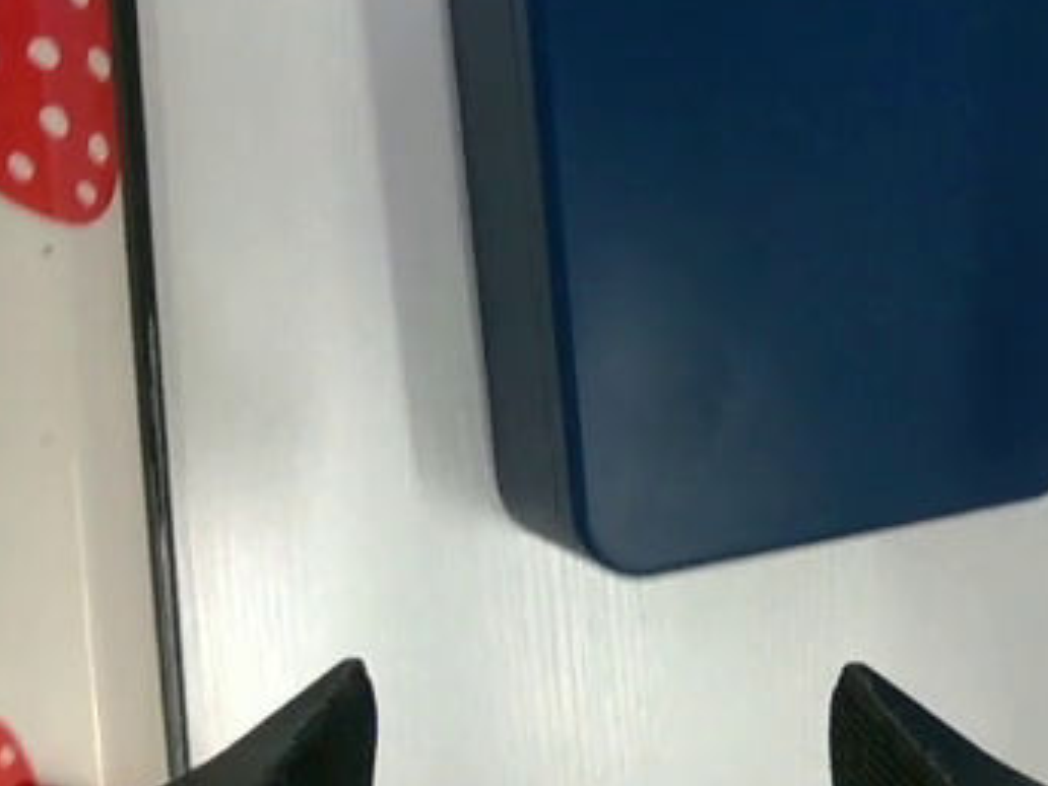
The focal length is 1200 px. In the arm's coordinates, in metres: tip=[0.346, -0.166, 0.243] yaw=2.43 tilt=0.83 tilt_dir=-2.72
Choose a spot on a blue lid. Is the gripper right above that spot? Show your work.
Blue lid: pixel (811, 86)
Where the gripper would land: (284, 514)
Gap right in the picture ~ 0.133 m
Gap up in the picture ~ 0.119 m
Picture right, in the arm's axes = (cos(yaw), sin(yaw)) = (cos(2.43), sin(2.43)) = (-0.757, 0.653)
Picture up, in the arm's axes = (-sin(yaw), cos(yaw)) = (-0.653, -0.757)
Move = gap right * picture right + gap up * picture up = 0.133 * (-0.757, 0.653) + 0.119 * (-0.653, -0.757) = (-0.178, -0.003) m
Target = tip + move = (0.346, -0.166) + (-0.178, -0.003) = (0.168, -0.169) m
Length of the move = sqrt((-0.178)**2 + (-0.003)**2) = 0.178 m
Lined up (within 0.02 m)? 0.178 >= 0.02, so no
